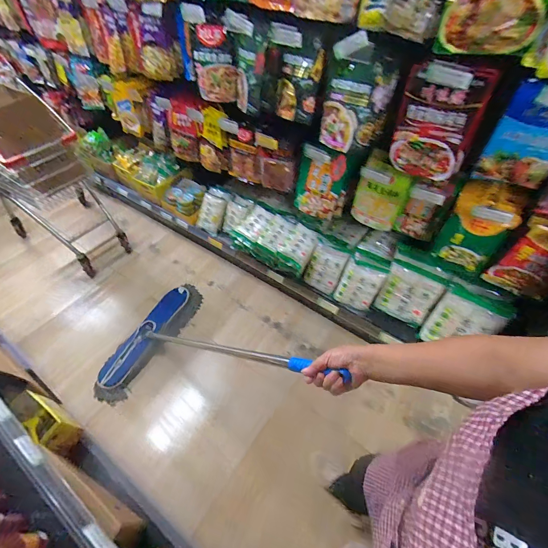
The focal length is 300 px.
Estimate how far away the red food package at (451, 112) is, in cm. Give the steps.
Edge pixels: (460, 63), (412, 177)
Actual size ~ 34.5 cm
Apparent size = sqrt((460 - 412)**2 + (177 - 63)**2) = 124 px
Depth = focal length * actual size / apparent size = 300 * 34.5 / 124 = 83.5 cm
